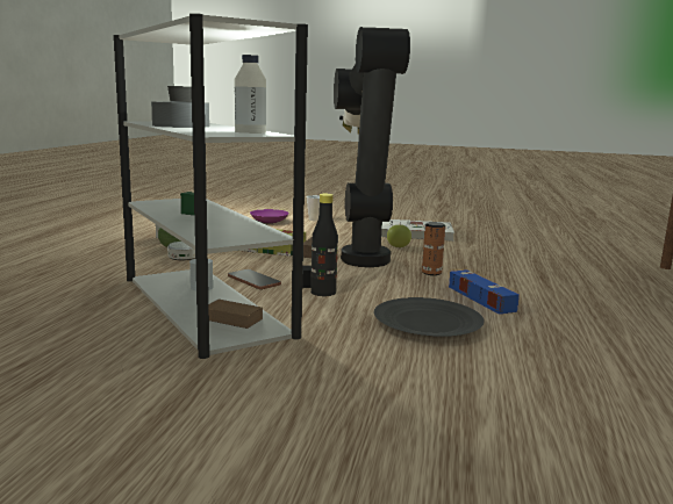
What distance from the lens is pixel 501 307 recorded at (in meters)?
1.305

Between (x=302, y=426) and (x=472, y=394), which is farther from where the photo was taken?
(x=472, y=394)

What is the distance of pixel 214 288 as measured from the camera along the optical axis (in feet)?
4.538

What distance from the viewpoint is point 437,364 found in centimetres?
105.3

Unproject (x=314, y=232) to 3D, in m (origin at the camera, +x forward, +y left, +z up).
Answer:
(1.363, 0.050, 0.043)

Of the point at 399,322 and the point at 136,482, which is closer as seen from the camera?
the point at 136,482

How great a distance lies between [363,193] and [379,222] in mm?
97

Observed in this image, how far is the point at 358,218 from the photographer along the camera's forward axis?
1.624 metres

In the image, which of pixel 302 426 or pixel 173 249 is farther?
pixel 173 249

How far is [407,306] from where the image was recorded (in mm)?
1310

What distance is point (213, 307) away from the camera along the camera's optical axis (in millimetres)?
1188

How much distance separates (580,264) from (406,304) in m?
0.698

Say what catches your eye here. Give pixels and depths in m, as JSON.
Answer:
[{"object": "bottle", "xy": [250, 96], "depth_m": 1.073}, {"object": "box", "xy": [235, 314], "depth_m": 1.157}, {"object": "plate", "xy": [429, 316], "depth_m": 1.269}]

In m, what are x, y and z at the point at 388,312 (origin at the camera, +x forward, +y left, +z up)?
(1.263, -0.109, -0.128)

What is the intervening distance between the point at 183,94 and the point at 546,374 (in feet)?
3.008

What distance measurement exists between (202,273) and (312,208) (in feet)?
3.980

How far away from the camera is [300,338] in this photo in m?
1.139

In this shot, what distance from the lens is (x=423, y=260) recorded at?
62.18 inches
